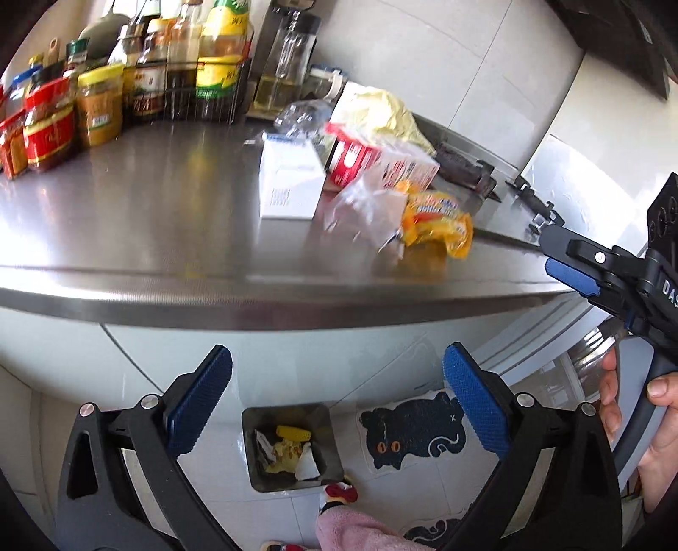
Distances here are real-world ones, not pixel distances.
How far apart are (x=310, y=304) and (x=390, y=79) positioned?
683mm

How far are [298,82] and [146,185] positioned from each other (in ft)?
1.054

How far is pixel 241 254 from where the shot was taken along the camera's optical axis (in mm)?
174

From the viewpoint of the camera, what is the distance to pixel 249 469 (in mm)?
403

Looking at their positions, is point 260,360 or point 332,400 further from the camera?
point 332,400

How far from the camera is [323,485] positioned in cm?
41.8

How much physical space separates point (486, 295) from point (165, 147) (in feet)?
1.313

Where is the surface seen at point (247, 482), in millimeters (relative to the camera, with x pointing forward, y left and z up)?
(595, 296, -670)

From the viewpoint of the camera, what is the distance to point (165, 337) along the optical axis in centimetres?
20.6

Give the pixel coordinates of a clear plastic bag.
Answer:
(364, 208)

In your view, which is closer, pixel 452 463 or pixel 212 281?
pixel 212 281

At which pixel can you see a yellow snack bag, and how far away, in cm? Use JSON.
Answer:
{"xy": [438, 227], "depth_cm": 23.2}

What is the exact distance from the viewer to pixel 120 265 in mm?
130

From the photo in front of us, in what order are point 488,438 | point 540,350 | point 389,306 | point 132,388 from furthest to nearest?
point 540,350 → point 132,388 → point 389,306 → point 488,438

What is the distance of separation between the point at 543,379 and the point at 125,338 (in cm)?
205.9

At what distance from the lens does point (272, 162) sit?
181 mm

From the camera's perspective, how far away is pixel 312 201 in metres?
0.207

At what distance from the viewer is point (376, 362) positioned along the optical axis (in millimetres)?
389

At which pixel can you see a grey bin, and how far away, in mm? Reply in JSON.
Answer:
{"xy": [292, 445], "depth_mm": 598}

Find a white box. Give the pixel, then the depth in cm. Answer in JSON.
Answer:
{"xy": [290, 180], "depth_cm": 18.6}

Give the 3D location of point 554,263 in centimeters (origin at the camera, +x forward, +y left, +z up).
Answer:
(17.7, -19.5, 0.9)
